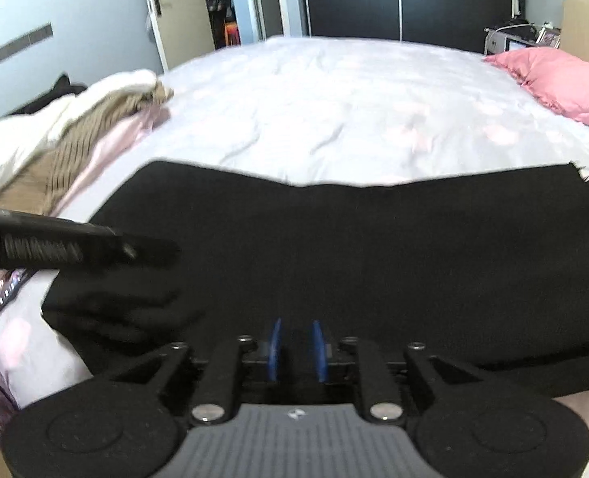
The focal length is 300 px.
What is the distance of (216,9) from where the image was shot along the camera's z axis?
316.6cm

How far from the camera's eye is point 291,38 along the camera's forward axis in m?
1.41

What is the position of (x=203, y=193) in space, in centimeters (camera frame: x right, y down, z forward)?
(-8.3, -4.2, 26.6)

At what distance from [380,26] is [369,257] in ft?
7.95

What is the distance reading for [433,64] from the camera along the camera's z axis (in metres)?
0.80

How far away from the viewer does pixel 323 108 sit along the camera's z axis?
0.50 meters

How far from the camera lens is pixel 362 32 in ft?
6.38

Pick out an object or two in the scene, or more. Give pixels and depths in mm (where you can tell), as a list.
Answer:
- black cloth (343, 254): 207 mm
- pink pillow (566, 85)
- spotted bed cover (343, 101): 525 mm

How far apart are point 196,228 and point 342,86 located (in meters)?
0.52

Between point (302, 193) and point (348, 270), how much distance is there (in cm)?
8.7

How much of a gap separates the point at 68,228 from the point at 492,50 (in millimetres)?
2148

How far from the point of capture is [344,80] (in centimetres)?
63.9

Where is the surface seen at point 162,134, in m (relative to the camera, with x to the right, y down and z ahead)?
(-0.246, -0.198, 0.507)

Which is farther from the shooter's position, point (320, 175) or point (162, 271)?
point (320, 175)

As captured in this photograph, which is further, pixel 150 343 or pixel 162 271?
pixel 162 271

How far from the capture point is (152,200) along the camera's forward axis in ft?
0.88

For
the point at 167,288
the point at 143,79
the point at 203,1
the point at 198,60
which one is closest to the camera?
the point at 167,288

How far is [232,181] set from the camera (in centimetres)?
27.4
